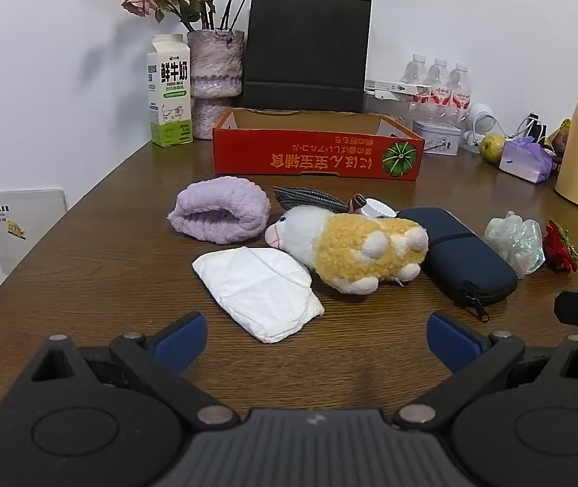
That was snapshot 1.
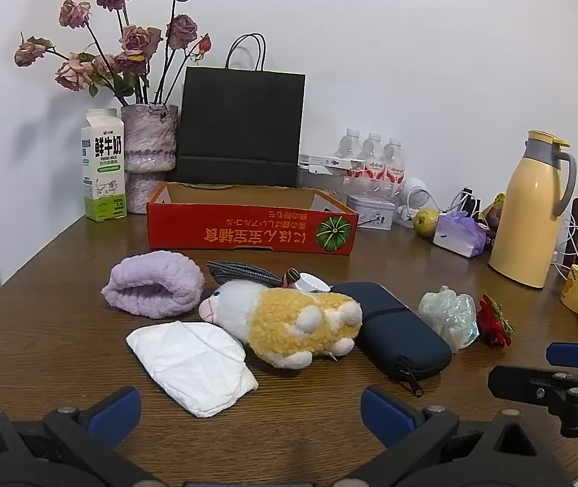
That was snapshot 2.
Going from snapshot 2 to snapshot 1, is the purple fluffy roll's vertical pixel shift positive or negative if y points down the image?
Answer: Negative
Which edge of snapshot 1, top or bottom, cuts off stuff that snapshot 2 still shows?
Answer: Top
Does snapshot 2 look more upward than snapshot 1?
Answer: Yes
